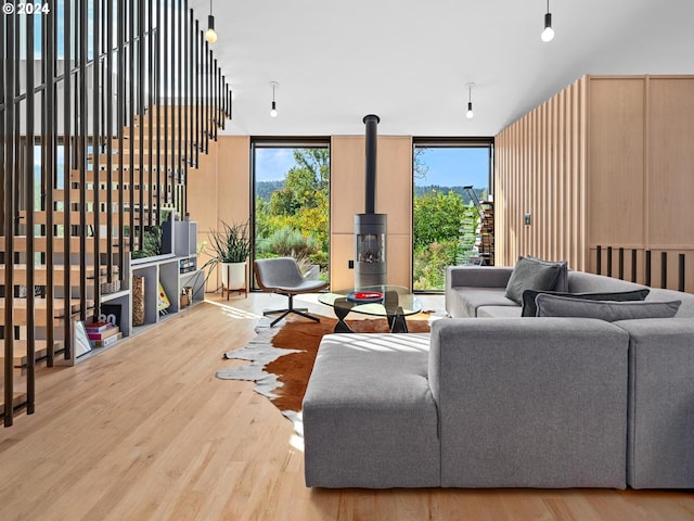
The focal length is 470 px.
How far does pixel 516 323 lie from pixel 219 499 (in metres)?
1.27

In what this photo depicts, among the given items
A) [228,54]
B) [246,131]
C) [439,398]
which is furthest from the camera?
[246,131]

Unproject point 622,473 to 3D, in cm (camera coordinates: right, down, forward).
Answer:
(104, 80, 175)

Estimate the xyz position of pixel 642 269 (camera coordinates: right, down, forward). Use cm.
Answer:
(257, 8, 404)

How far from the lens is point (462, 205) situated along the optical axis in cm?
761

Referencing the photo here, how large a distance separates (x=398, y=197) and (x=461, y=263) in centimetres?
152

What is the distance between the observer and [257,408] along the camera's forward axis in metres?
2.57

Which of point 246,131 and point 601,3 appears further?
point 246,131

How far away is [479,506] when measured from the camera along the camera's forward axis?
65.9 inches

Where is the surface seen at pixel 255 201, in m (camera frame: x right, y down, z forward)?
(-1.49, -0.96, 7.56)

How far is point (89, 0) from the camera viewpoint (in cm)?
477

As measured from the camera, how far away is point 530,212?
18.3ft

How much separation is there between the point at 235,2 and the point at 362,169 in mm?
3428

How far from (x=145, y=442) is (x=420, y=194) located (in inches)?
240

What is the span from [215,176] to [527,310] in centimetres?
616

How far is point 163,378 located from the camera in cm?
311

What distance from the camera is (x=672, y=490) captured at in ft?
5.79

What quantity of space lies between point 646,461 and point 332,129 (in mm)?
6110

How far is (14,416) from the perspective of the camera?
2.32m

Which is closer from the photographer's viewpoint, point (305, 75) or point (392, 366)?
point (392, 366)

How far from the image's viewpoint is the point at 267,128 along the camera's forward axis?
23.0 feet

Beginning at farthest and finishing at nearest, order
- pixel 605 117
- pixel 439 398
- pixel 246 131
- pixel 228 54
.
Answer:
1. pixel 246 131
2. pixel 228 54
3. pixel 605 117
4. pixel 439 398
